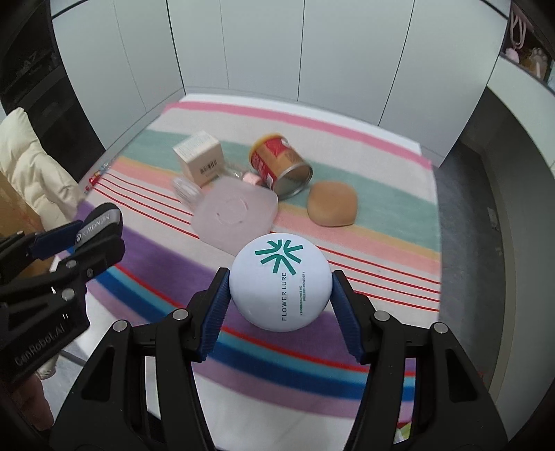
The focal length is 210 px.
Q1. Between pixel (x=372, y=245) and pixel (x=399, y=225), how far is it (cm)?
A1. 5.4 centimeters

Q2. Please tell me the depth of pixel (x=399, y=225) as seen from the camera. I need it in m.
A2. 0.251 meters

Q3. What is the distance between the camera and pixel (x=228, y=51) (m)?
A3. 0.934 meters

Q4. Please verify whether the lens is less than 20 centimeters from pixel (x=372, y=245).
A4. no

